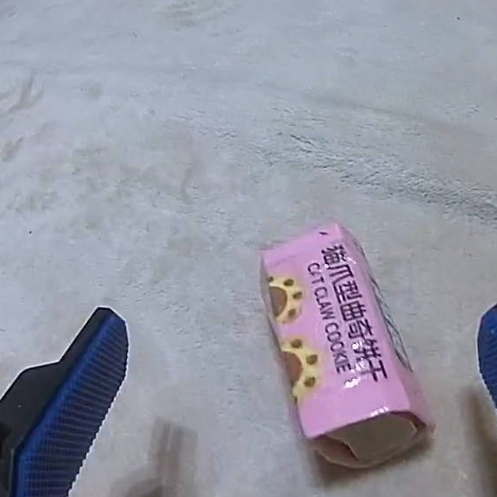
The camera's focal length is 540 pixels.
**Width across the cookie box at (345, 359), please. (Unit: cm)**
approximately 2.9 cm

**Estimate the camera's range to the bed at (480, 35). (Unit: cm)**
approximately 26.0 cm

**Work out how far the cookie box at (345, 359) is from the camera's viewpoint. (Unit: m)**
approximately 0.117 m

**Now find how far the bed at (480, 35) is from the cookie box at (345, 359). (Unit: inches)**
approximately 7.9 in

